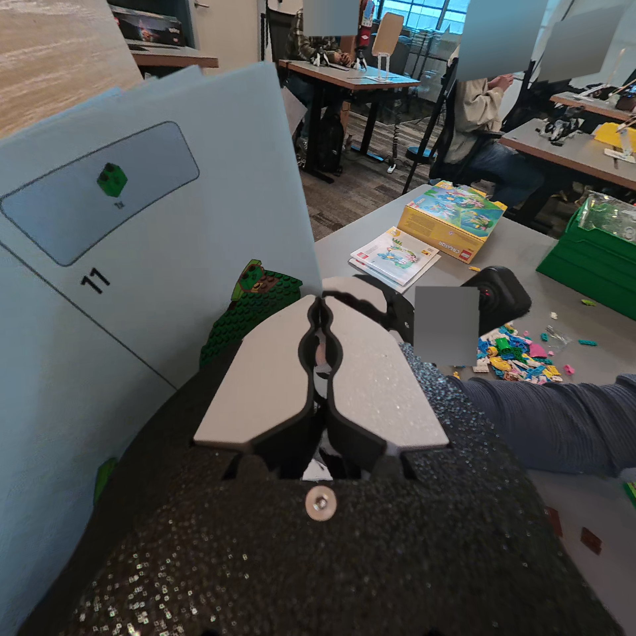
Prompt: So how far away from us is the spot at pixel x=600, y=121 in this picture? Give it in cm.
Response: I'd say 227.8 cm.

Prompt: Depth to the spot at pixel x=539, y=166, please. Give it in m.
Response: Estimated at 1.729 m.

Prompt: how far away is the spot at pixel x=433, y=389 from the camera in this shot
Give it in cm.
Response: 7.8 cm from the camera.

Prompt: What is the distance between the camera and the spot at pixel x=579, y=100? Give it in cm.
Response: Somewhere near 223.0 cm.

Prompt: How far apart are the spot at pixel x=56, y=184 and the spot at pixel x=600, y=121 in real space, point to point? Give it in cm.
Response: ~370.3 cm

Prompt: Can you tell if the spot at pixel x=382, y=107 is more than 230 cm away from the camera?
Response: Yes.

